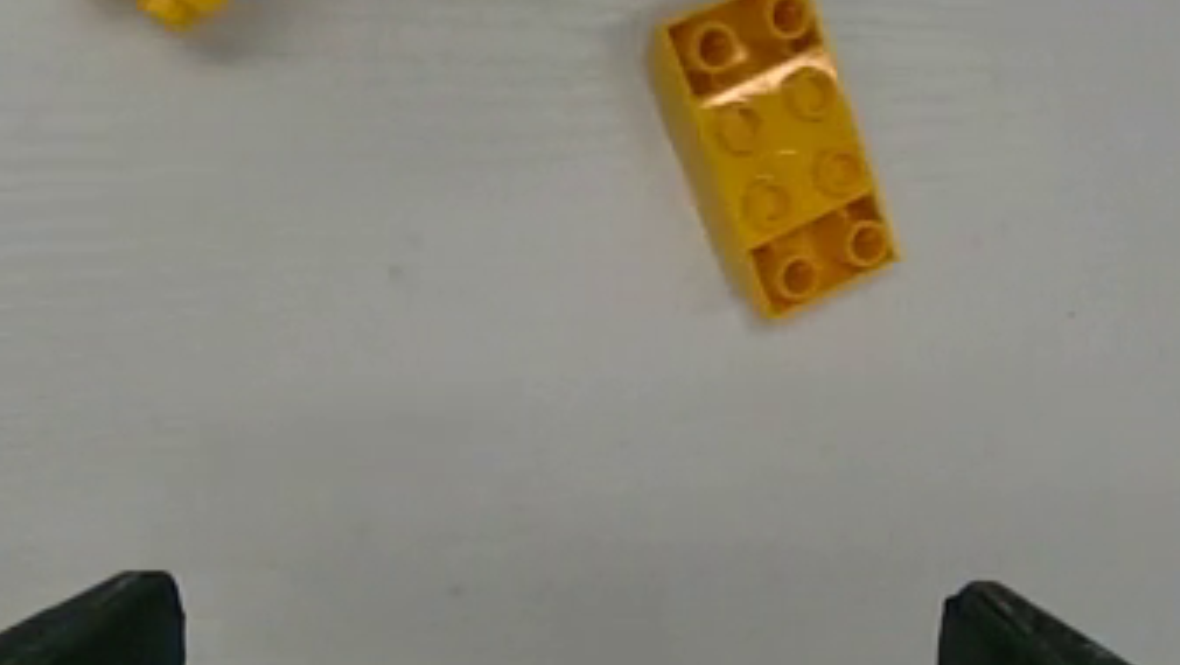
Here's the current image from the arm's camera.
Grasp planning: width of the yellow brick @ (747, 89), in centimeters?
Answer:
3.4 centimeters.
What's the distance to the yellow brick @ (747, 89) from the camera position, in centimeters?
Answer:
26.9 centimeters.
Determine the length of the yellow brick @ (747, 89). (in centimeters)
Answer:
6.2 centimeters.
